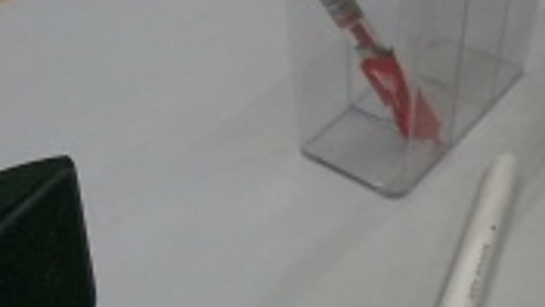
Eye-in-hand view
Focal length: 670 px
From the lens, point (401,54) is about 247mm away.
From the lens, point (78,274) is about 90mm away.
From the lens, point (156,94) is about 376mm away.
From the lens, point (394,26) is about 240mm away.
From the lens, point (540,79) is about 352mm away.
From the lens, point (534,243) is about 268mm away.
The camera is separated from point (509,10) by 299mm.
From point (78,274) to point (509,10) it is 260mm.
